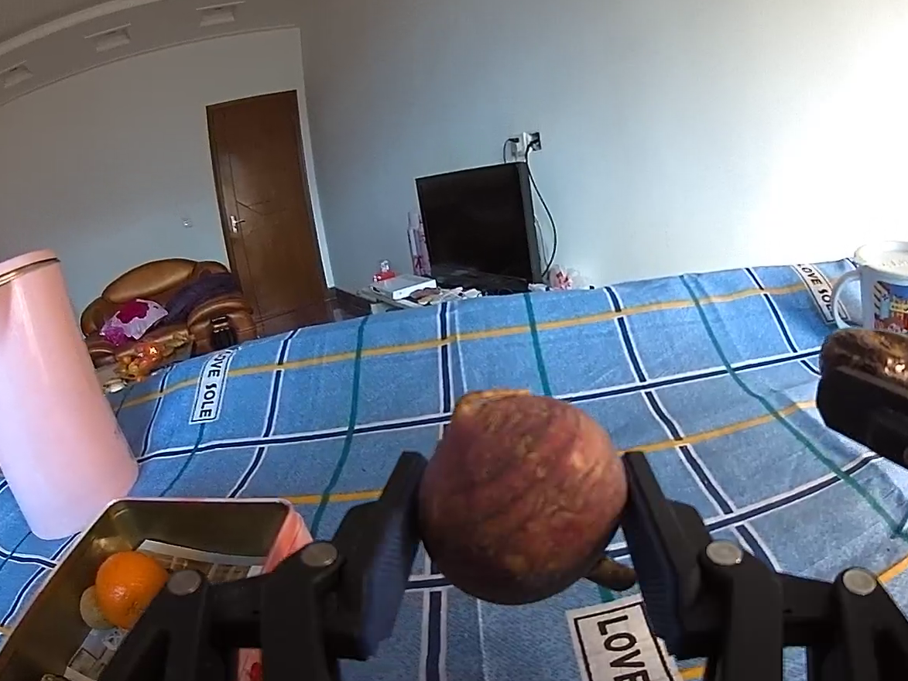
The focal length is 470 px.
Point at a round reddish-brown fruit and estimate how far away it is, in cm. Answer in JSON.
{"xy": [524, 495], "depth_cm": 8.5}
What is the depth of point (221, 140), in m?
3.26
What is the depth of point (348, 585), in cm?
6.8
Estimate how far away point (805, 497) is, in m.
0.22
